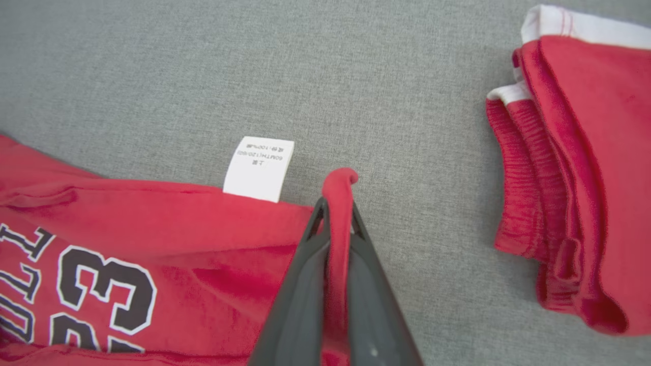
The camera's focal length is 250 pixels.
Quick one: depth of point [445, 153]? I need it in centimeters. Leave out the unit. 15.7
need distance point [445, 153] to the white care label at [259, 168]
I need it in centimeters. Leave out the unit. 11.5
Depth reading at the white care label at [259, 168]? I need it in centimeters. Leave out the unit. 11.3
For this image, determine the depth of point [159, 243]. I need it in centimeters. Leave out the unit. 14.3
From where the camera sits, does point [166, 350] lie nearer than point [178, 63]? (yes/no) yes
